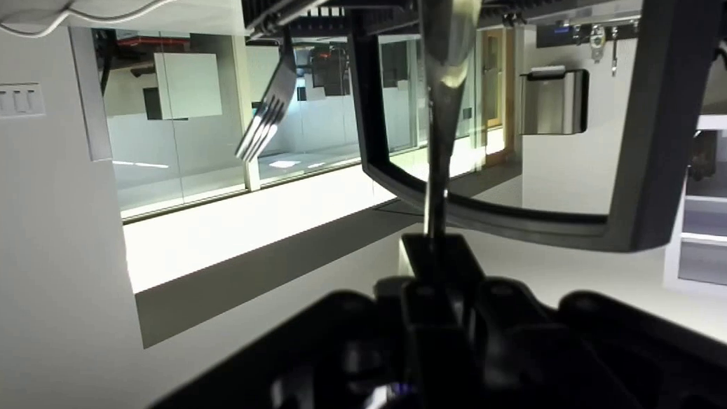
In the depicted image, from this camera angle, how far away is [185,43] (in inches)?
169.52

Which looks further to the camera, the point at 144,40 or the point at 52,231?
the point at 144,40

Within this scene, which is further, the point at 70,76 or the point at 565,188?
the point at 565,188

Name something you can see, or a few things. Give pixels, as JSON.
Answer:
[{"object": "fork", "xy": [445, 106]}]

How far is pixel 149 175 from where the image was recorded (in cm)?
427.8

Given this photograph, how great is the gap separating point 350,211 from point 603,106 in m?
2.186

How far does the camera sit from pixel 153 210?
4274mm

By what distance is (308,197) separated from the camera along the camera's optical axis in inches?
177.22

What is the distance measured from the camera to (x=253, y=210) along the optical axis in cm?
431.0

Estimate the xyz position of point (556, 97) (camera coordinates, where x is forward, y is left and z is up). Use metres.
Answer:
(3.123, -1.136, 0.632)

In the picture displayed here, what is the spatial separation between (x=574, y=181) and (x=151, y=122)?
329.9 cm

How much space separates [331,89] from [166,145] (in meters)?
2.024

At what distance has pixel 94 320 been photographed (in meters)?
2.035

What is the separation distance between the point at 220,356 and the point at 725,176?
2.707 m

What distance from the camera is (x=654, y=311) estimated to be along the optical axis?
9.786 feet

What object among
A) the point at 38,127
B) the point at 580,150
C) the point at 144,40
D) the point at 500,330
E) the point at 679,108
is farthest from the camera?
the point at 144,40

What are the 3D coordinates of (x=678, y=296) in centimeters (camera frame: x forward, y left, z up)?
(291.5, -172.2, -50.8)

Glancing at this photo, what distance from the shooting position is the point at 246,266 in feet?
10.320
